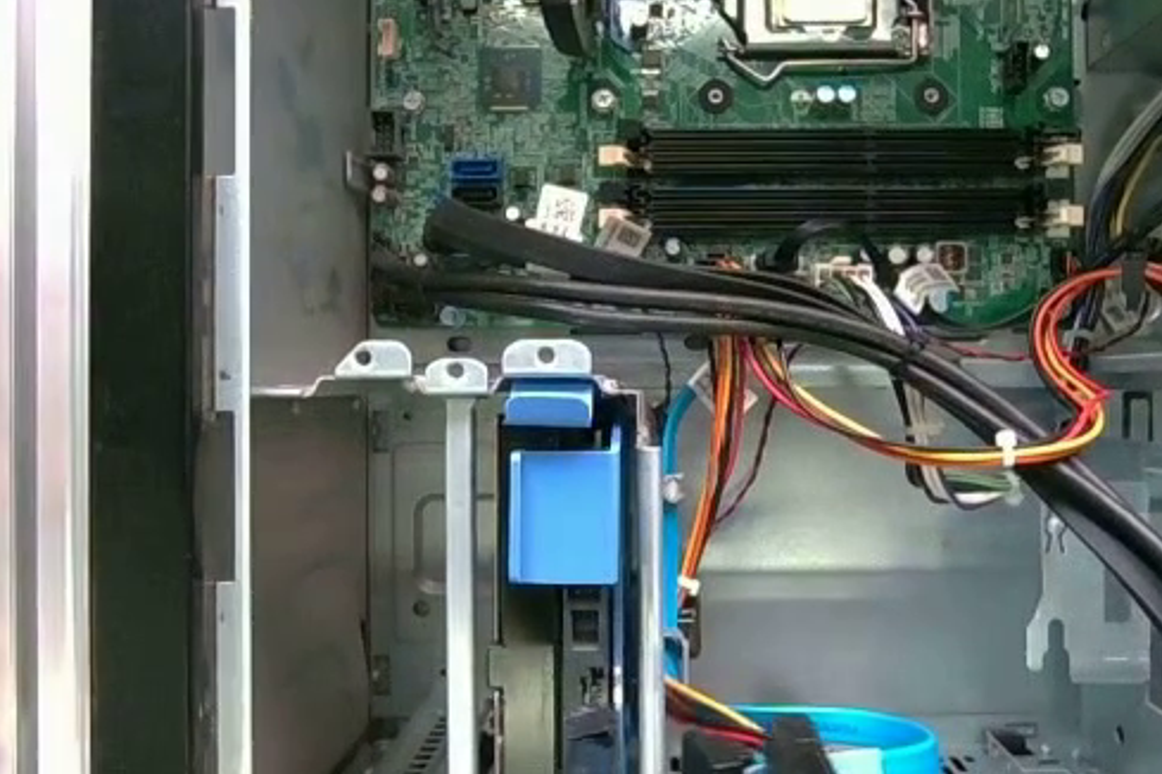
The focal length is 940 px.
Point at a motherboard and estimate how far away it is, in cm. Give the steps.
Position in the image: (683, 27)
Edges: (371, 56), (1072, 56)
Apparent size = 1072 - 371 = 701 px
True size: about 24.5 cm
Distance from the camera = focal length * true size / apparent size = 940 * 24.5 / 701 = 32.9 cm
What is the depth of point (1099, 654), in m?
0.281
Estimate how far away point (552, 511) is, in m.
0.184
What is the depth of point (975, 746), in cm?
33.1
